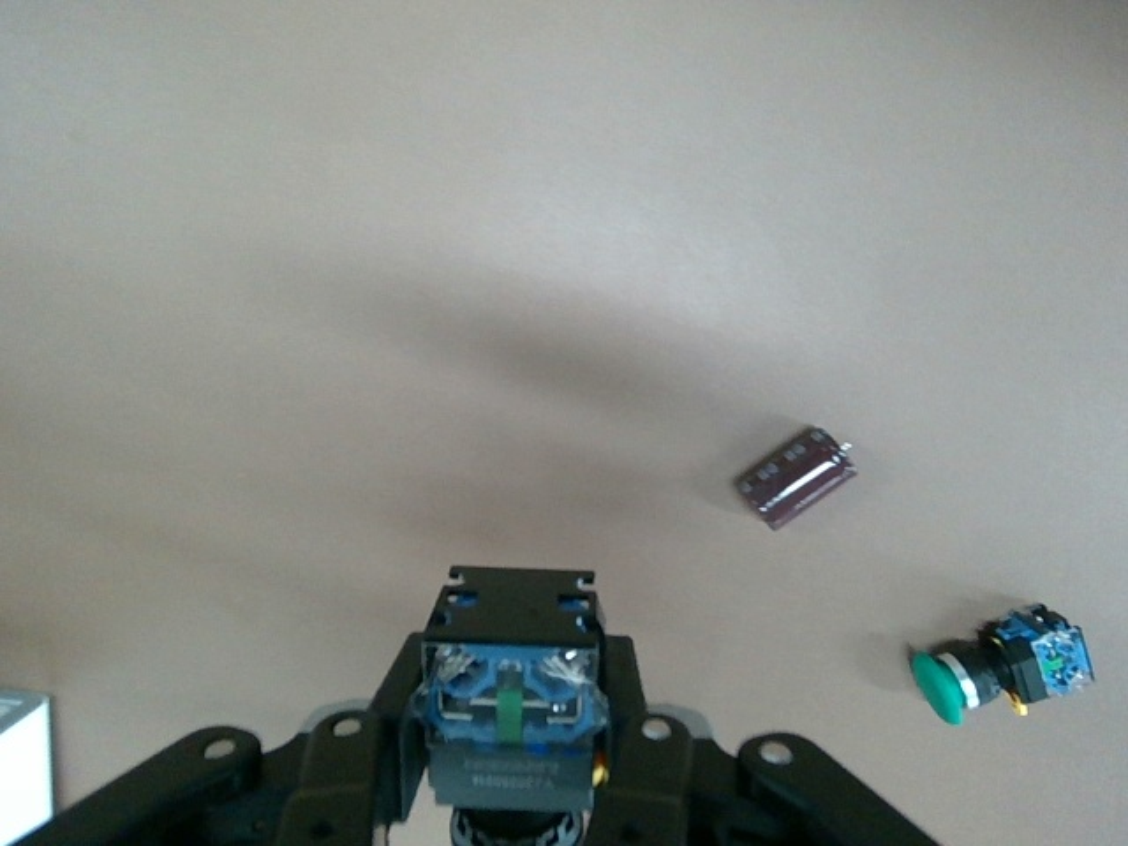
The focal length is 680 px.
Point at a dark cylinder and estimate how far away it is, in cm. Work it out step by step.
Pixel: (797, 478)
Opposite edges: (749, 507), (838, 445)
Span in pixels = sqrt((838 - 749)**2 + (507 - 445)**2) = 108 px
True span ~ 5.3 cm
Distance from the camera = focal length * true span / span in pixels = 680 * 5.3 / 108 = 33.4 cm
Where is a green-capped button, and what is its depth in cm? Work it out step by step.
Pixel: (1001, 663)
Opposite edges: (926, 697), (1082, 638)
Span in pixels = sqrt((1082 - 926)**2 + (697 - 638)**2) = 167 px
True span ~ 8.2 cm
Distance from the camera = focal length * true span / span in pixels = 680 * 8.2 / 167 = 33.4 cm
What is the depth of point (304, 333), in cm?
35.8
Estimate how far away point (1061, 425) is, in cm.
34.7
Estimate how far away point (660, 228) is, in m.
0.338
